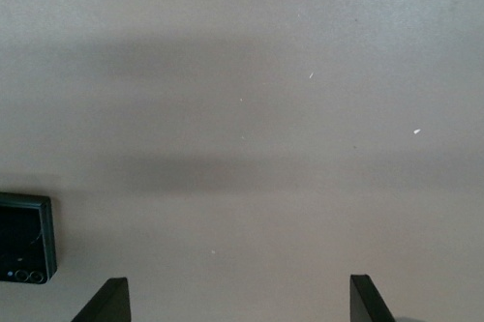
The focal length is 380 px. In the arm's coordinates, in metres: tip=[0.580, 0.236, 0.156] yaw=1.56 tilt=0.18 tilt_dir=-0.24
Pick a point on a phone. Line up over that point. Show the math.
Phone: pixel (7, 236)
Spot straight below the gripper: (257, 162)
Offset right in the image ≈ -0.220 m
Offset up in the image ≈ -0.062 m
Image right, in the arm's axes = (cos(yaw), sin(yaw)) = (cos(1.56), sin(1.56)) = (0.011, 1.000)
Image up, in the arm's axes = (-sin(yaw), cos(yaw)) = (-1.000, 0.011)
Move = offset right × image right + offset up × image up = -0.220 × (0.011, 1.000) + (-0.062) × (-1.000, 0.011) = (0.060, -0.221) m
New position = tip + move = (0.580, 0.236) + (0.060, -0.221) = (0.640, 0.015) m
Length of the move = √(0.060² + (-0.221)²) = 0.229 m
Lined up already (within 0.02 m)? 0.229 ≥ 0.02, so no
